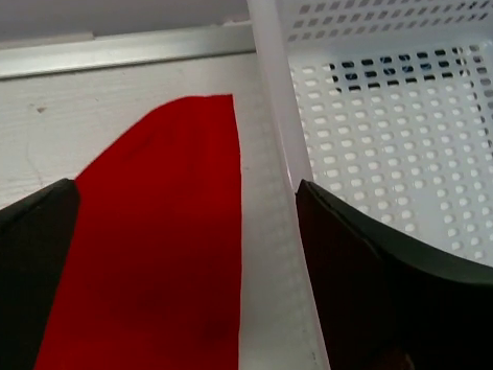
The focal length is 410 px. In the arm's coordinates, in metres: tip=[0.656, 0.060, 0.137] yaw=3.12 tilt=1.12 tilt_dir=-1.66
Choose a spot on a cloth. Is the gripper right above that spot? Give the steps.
Cloth: pixel (146, 310)
Where the gripper would land: (170, 211)
Gap right in the image ≈ -0.013 m
Gap up in the image ≈ -0.061 m
Image right, in the arm's axes = (cos(yaw), sin(yaw)) = (cos(3.12), sin(3.12)) = (-1.000, 0.022)
Image up, in the arm's axes = (-sin(yaw), cos(yaw)) = (-0.022, -1.000)
Move = gap right * image right + gap up * image up = -0.013 * (-1.000, 0.022) + (-0.061) * (-0.022, -1.000) = (0.014, 0.061) m
New position = tip + move = (0.656, 0.060) + (0.014, 0.061) = (0.670, 0.121) m
Length of the move = sqrt(0.014^2 + 0.061^2) = 0.063 m
Lined up (within 0.02 m)? 0.063 >= 0.02, so no
